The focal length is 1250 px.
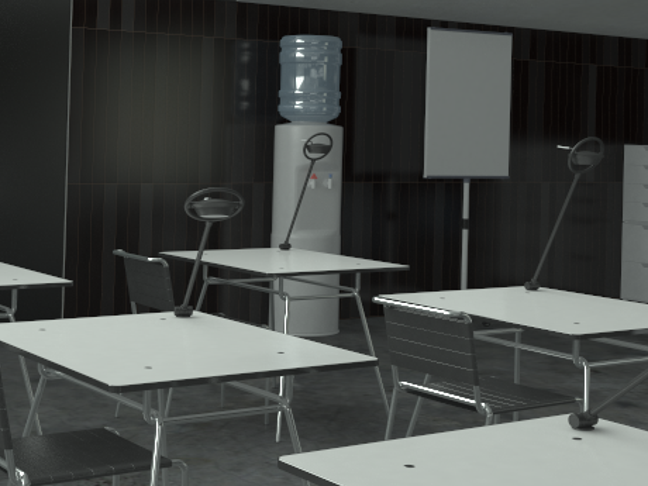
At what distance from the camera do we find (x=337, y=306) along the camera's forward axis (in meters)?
7.54

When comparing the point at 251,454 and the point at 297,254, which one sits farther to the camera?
the point at 297,254

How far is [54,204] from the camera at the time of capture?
22.6 feet

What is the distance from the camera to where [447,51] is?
7.95 m

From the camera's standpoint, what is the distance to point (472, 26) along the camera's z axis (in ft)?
28.1

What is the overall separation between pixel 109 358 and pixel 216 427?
2243 millimetres

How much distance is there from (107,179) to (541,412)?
2851 millimetres

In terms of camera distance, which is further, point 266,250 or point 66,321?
point 266,250

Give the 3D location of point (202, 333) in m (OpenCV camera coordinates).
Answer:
(-0.32, 0.23, 3.31)

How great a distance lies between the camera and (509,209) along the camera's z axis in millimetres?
8893

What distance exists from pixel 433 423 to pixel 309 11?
335 centimetres

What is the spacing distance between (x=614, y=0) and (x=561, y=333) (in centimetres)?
517

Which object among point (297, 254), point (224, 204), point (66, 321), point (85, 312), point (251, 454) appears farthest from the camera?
point (85, 312)

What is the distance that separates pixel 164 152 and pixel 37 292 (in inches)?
42.8

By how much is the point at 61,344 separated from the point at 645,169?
6980mm

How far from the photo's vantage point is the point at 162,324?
11.3ft

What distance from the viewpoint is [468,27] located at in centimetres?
854

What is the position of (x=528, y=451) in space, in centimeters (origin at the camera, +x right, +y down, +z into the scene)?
(35, 35, 217)

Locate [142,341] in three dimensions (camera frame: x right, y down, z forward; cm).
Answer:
(-45, 25, 315)

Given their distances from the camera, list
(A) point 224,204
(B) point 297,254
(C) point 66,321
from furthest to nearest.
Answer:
1. (B) point 297,254
2. (C) point 66,321
3. (A) point 224,204

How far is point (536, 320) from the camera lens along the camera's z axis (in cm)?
372

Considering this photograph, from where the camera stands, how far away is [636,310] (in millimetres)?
3994
